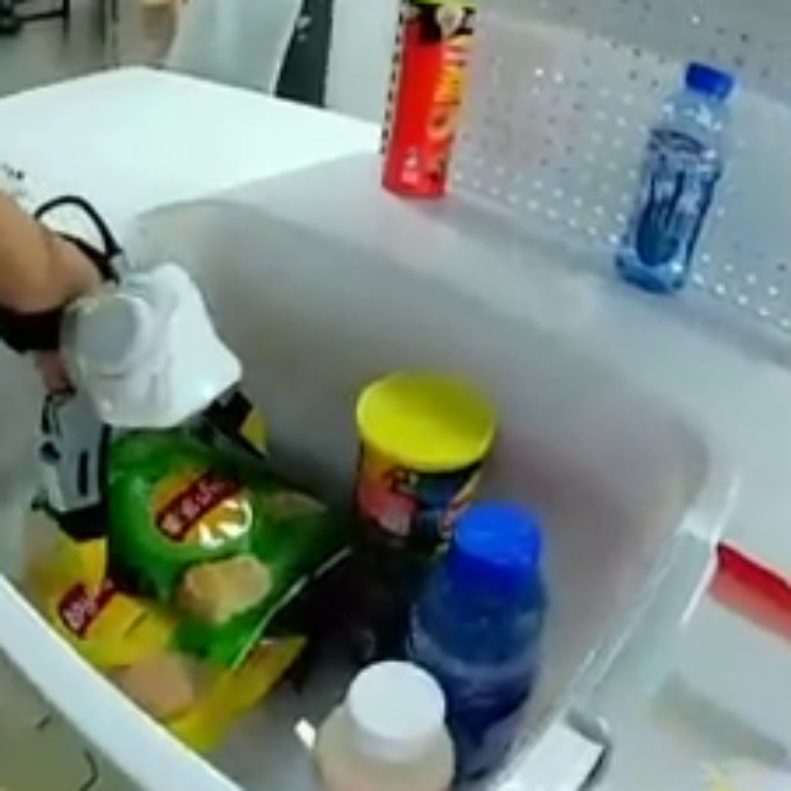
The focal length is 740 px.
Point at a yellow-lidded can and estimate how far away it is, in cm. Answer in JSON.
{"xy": [421, 421], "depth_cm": 36.8}
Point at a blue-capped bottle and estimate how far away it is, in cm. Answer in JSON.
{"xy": [680, 183], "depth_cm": 54.9}
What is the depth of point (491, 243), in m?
0.651
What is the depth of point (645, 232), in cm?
58.9
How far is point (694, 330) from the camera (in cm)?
57.9
